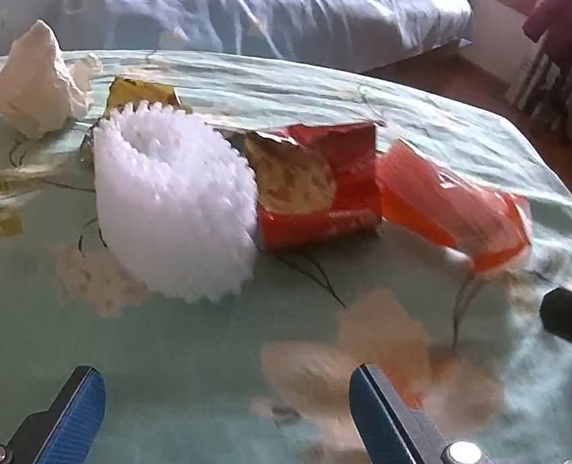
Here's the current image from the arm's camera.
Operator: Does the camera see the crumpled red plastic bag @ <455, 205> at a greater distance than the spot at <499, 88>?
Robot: no
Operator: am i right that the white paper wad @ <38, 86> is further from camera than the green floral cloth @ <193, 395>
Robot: yes
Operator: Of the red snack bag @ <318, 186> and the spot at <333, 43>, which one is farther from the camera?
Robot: spot at <333, 43>
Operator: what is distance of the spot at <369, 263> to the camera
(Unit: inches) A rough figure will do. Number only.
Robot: 8
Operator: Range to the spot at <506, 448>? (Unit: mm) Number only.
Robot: 145
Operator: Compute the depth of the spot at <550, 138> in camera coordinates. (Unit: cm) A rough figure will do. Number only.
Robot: 196
